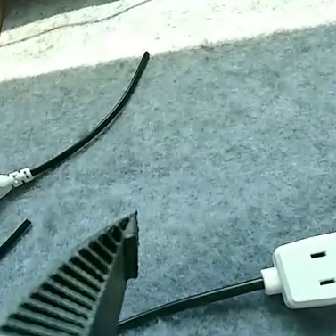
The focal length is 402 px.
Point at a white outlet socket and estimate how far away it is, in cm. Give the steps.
Position in the image: (325, 265)
Edge pixels: (319, 236), (333, 304)
Size in the image = √((333 - 319)² + (304 - 236)²) = 69 px
Real size ≈ 3.0 cm
Distance = focal length × real size / size in the image = 402 × 3.0 / 69 = 17.5 cm
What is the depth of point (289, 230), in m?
0.210
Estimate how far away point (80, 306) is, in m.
0.091
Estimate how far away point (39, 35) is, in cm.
35.0
